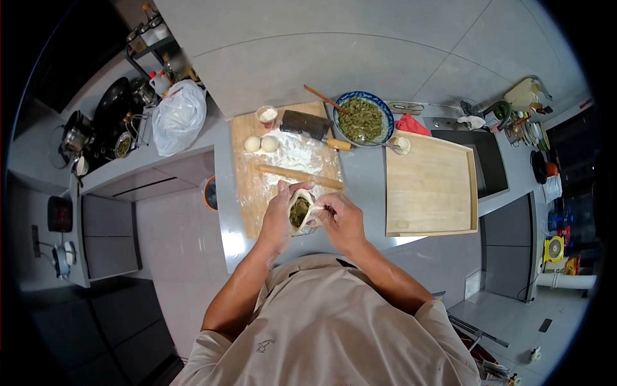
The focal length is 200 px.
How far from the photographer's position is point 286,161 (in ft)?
2.191

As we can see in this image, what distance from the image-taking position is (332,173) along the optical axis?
0.659 meters

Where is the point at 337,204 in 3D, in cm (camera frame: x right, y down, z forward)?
(5.2, 1.6, 34.9)

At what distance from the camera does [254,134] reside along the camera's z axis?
67.7cm

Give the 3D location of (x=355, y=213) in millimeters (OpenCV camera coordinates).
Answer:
(85, 33, 342)

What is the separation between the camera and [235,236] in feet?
2.131

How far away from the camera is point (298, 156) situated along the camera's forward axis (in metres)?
0.670

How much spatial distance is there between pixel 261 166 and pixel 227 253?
1.068ft

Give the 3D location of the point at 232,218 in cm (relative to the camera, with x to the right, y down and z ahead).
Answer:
(-26.5, 8.2, 65.8)

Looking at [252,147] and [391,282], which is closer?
[391,282]

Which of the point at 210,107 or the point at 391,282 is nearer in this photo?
the point at 391,282

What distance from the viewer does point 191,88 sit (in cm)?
58.6

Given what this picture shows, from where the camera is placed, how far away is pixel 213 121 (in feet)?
2.279

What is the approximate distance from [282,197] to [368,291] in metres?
0.251

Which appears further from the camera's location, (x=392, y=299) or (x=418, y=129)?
(x=418, y=129)

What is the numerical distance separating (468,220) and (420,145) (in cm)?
42.3

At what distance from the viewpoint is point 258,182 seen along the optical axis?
654mm

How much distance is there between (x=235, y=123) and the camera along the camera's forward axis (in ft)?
2.227

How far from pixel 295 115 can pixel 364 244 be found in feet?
1.712

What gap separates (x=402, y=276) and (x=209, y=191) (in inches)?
44.95

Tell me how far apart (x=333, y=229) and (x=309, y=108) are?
51.3 centimetres
